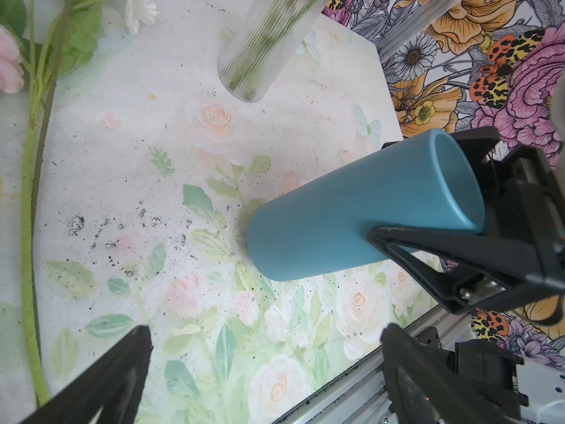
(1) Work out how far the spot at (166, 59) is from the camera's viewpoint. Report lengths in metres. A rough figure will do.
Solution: Approx. 0.31 m
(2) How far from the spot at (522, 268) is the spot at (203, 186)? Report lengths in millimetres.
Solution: Approx. 291 mm
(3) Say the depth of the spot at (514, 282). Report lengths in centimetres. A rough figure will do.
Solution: Approx. 14 cm
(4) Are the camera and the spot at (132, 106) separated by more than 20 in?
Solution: No
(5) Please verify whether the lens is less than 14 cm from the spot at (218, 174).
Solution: No
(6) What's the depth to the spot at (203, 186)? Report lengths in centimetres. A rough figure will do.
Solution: Approx. 30 cm
